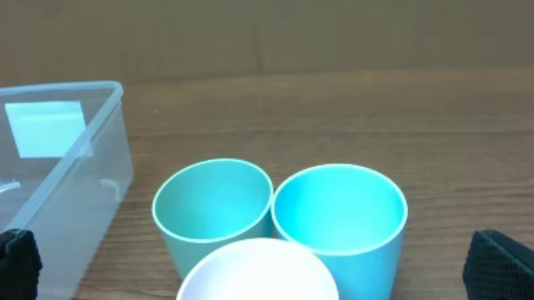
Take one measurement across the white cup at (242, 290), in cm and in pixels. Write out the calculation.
Real span ~ 7.5 cm
Edge pixels: (179, 290), (337, 290)
Span in pixels = 337 - 179 = 158 px
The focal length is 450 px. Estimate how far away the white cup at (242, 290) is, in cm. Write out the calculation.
Depth = focal length * real span / span in pixels = 450 * 7.5 / 158 = 21.4 cm
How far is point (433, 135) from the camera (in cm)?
45.5
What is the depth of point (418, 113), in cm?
49.7
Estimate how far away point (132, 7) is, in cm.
62.4
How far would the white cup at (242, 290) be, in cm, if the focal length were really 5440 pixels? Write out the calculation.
Depth = focal length * real span / span in pixels = 5440 * 7.5 / 158 = 258.2 cm
